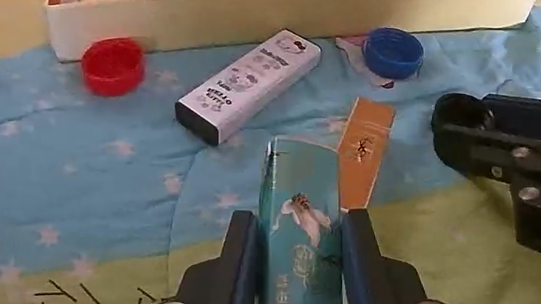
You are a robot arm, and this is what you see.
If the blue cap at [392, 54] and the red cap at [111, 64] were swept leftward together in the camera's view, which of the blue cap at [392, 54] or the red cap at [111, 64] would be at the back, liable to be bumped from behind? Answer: The blue cap.
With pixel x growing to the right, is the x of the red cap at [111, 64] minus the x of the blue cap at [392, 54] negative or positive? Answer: Negative.
